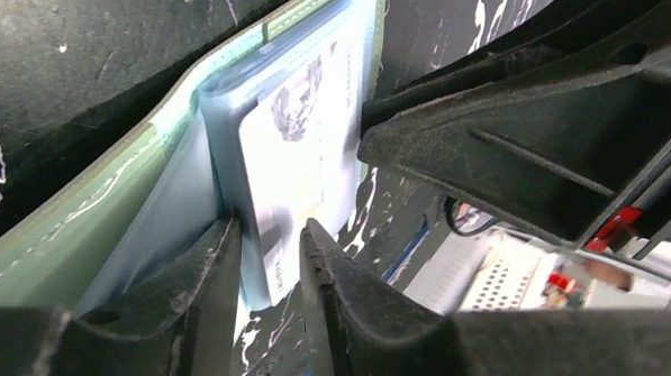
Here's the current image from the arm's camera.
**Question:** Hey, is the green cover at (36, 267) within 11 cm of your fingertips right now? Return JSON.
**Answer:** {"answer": true}

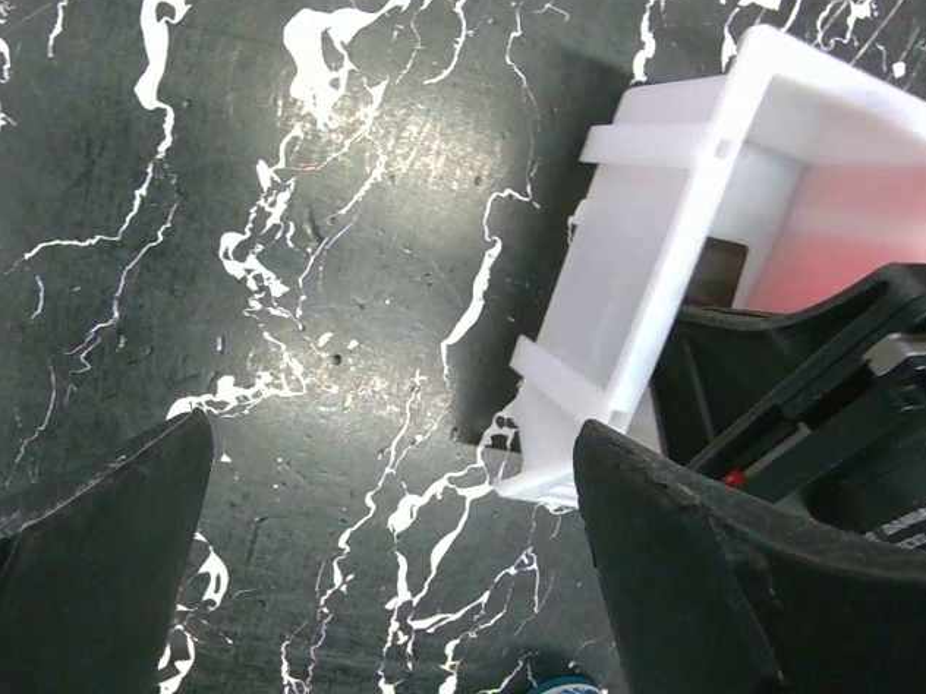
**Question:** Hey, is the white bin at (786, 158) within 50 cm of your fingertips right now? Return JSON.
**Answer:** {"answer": true}

